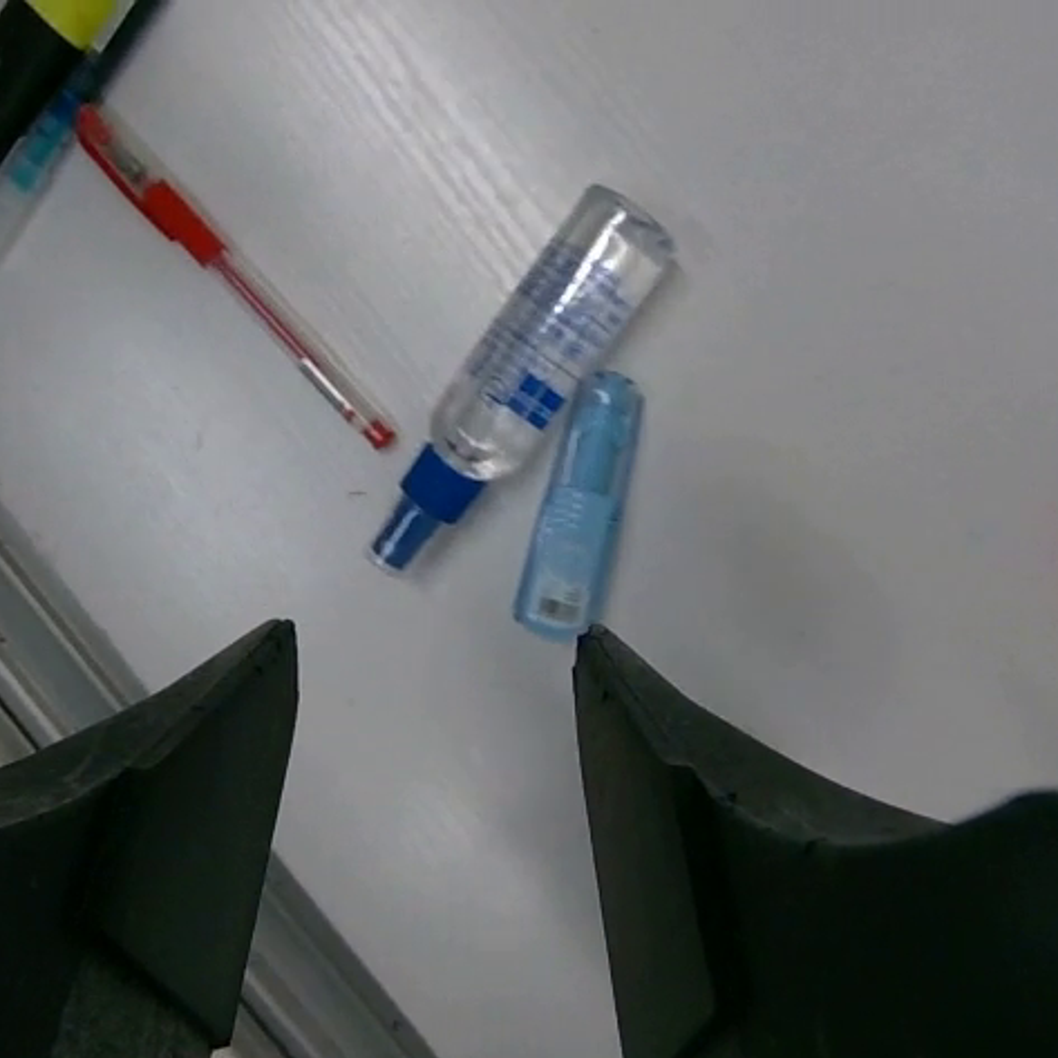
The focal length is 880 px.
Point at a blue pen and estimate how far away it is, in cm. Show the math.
Location: (578, 520)
Edges: (549, 638), (620, 375)
Apparent size = sqrt((620 - 549)^2 + (638 - 375)^2) = 272 px
Actual size: about 8.6 cm
Depth = focal length * actual size / apparent size = 880 * 8.6 / 272 = 27.8 cm
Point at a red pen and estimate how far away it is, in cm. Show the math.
Location: (106, 139)
Edges: (79, 113), (395, 436)
Apparent size = sqrt((395 - 79)^2 + (436 - 113)^2) = 452 px
Actual size: about 15.0 cm
Depth = focal length * actual size / apparent size = 880 * 15.0 / 452 = 29.2 cm
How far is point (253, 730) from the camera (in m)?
0.12
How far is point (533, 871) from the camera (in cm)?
30.5
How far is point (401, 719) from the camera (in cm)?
30.5
